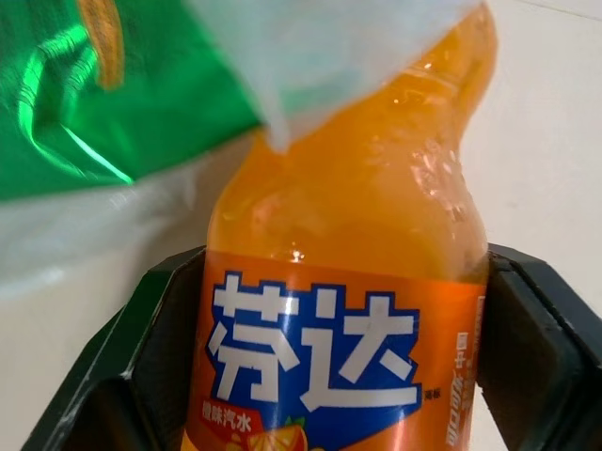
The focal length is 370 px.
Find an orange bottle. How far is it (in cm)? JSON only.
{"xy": [343, 286], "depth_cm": 6.4}
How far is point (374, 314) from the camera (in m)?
0.06
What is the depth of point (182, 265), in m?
0.08
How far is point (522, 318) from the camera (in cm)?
6.6
